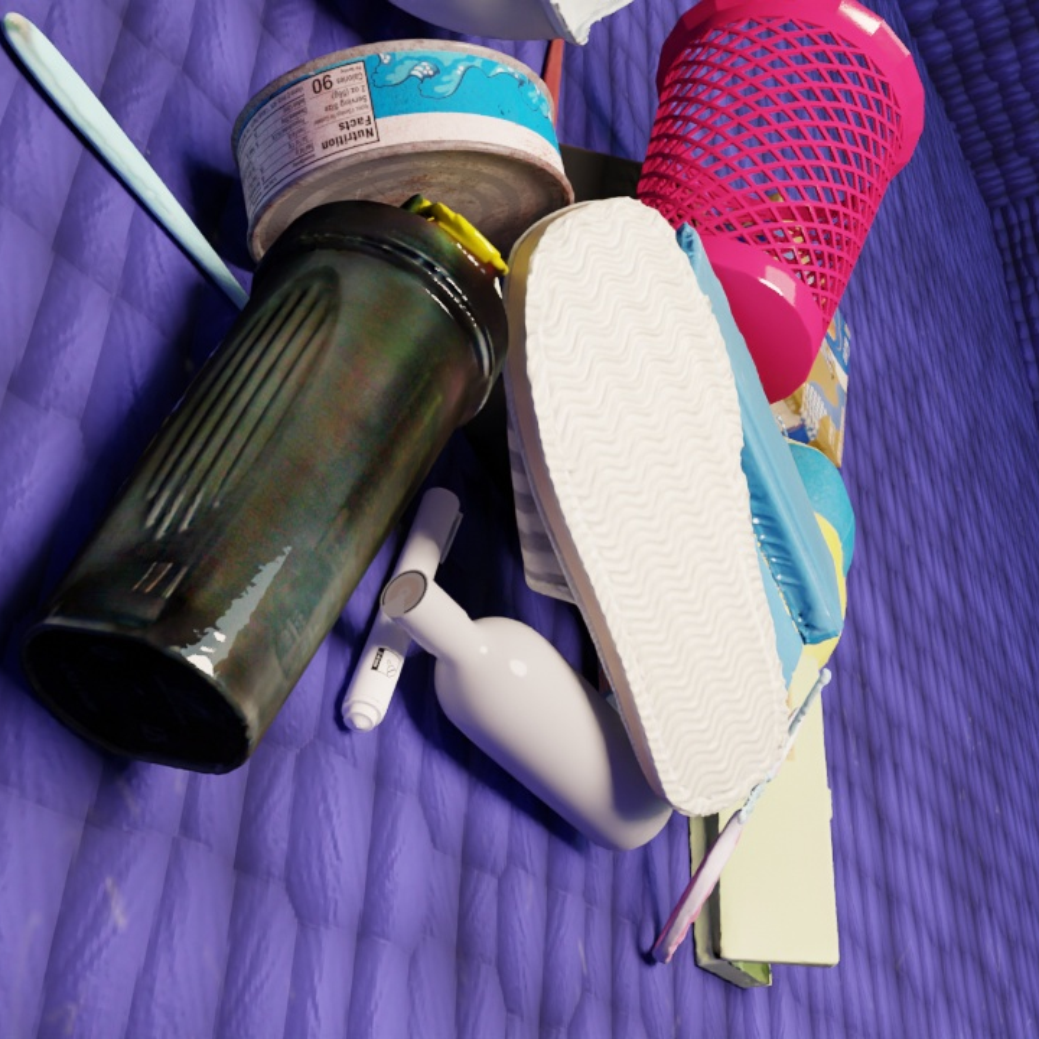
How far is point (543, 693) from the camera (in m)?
0.54
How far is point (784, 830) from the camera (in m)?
0.73
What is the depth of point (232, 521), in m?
0.40
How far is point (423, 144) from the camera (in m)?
0.51
